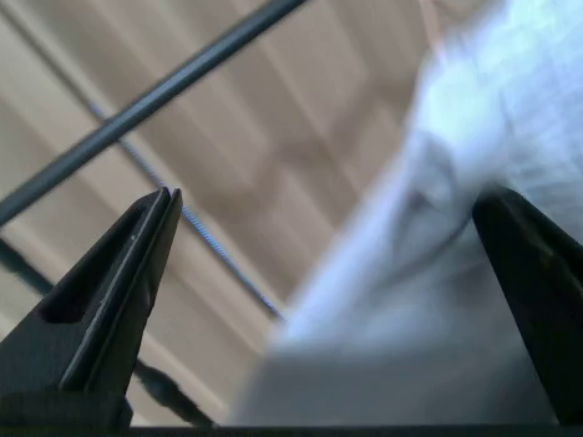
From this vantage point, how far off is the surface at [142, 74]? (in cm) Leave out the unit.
55.2
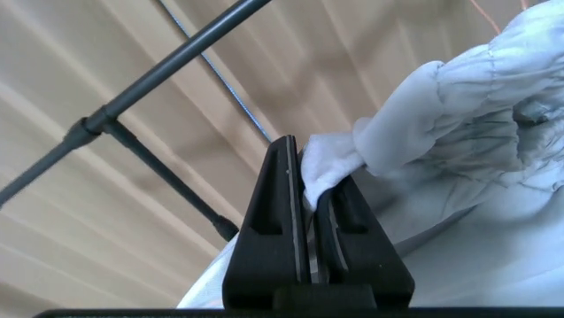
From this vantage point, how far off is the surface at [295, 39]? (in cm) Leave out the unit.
54.2
